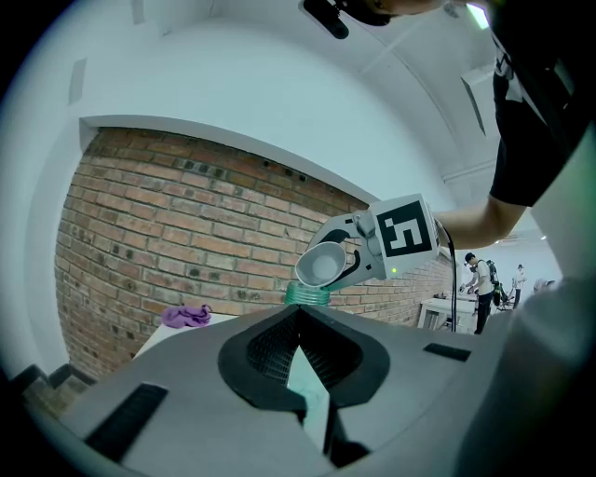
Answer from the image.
Which of pixel (207, 270) and pixel (367, 133) is the camera farther from?
pixel (367, 133)
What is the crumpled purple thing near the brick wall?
A bunched-up cloth
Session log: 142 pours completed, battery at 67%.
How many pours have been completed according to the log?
The log says 142 pours have been completed.
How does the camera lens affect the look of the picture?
Strong fisheye distortion with dark corners
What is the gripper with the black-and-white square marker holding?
It is holding a small, light-coloured cup.
How far off is the cup at (321, 264) from whoever took this picture?
0.226 metres
